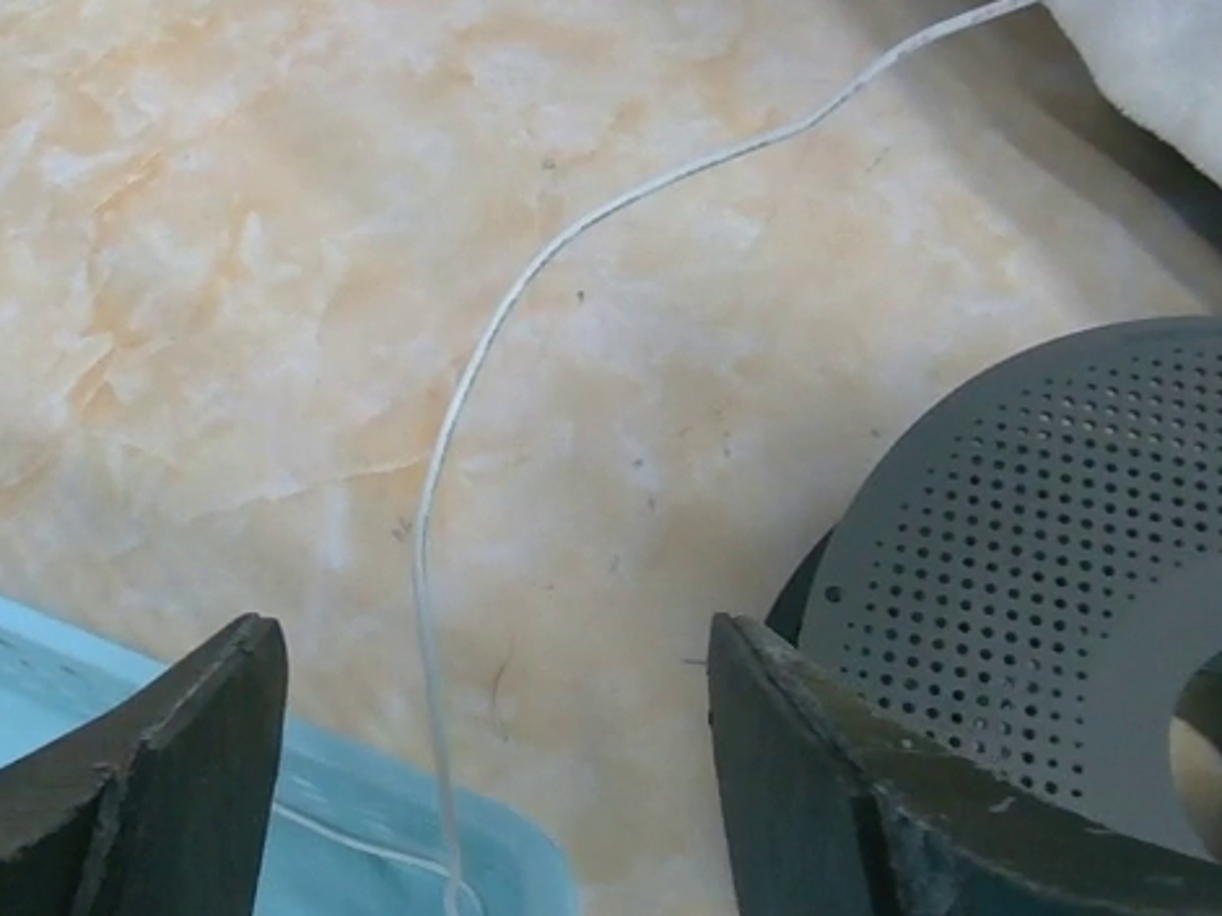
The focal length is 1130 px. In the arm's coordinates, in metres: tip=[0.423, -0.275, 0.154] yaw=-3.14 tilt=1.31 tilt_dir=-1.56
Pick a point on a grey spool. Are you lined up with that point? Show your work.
Grey spool: pixel (1199, 491)
Where the gripper would land if it went straight down: (512, 823)
Gap right in the image ≈ 0.144 m
Gap up in the image ≈ 0.056 m
Image right, in the arm's axes = (cos(yaw), sin(yaw)) = (cos(-3.14), sin(-3.14)) = (-1.000, -0.002)
Image up, in the arm's axes = (-sin(yaw), cos(yaw)) = (0.002, -1.000)
Move = gap right · image right + gap up · image up = 0.144 · (-1.000, -0.002) + 0.056 · (0.002, -1.000) = (-0.144, -0.056) m
Goal = tip + move = (0.423, -0.275) + (-0.144, -0.056) = (0.279, -0.331) m
Length of the move = √((-0.144)² + (-0.056)²) = 0.155 m
Lined up (within 0.02 m)? 0.155 ≥ 0.02, so no
